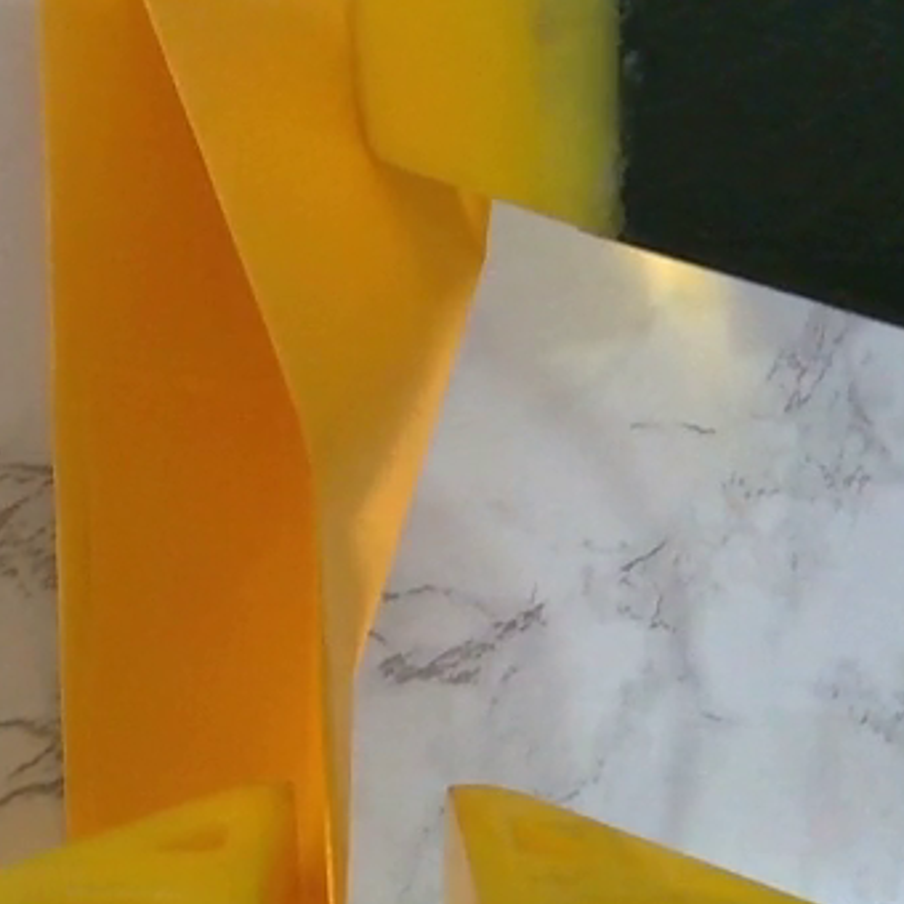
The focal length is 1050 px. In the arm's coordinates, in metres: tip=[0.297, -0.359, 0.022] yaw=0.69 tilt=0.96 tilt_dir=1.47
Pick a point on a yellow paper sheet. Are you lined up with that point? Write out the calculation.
Yellow paper sheet: at (261, 291)
Spot straight below the gripper: (341, 831)
Gap right in the picture ≈ -0.014 m
Gap up in the picture ≈ 0.048 m
Picture right, in the arm's axes = (cos(yaw), sin(yaw)) = (cos(0.69), sin(0.69)) = (0.771, 0.637)
Picture up, in the arm's axes = (-sin(yaw), cos(yaw)) = (-0.637, 0.771)
Move = gap right × picture right + gap up × picture up = -0.014 × (0.771, 0.637) + 0.048 × (-0.637, 0.771) = (-0.041, 0.028) m
New position = tip + move = (0.297, -0.359) + (-0.041, 0.028) = (0.256, -0.331) m
Distance to move = √((-0.041)² + 0.028²) = 0.050 m
Lined up (within 0.02 m)? 0.050 ≥ 0.02, so no
